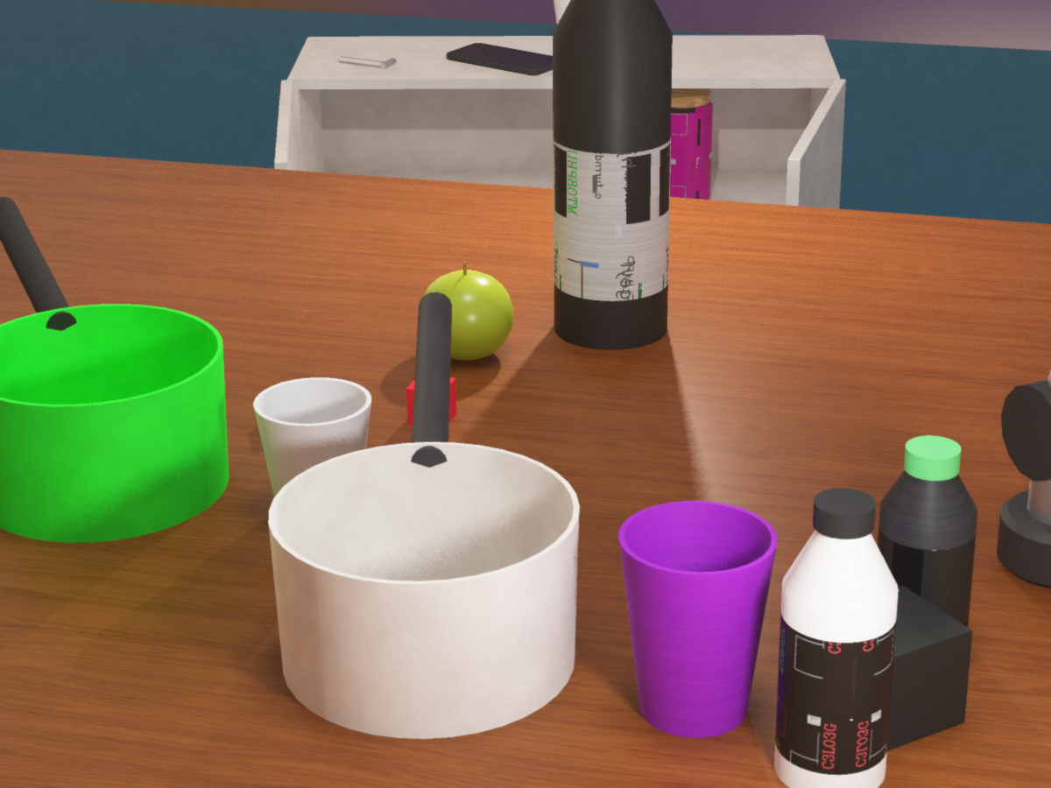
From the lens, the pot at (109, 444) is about fifty-one inches away.
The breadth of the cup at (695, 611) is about three inches.
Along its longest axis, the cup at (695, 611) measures five inches.
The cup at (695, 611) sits forty-three inches from the camera.
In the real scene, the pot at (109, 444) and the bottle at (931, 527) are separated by twenty inches, point to point.
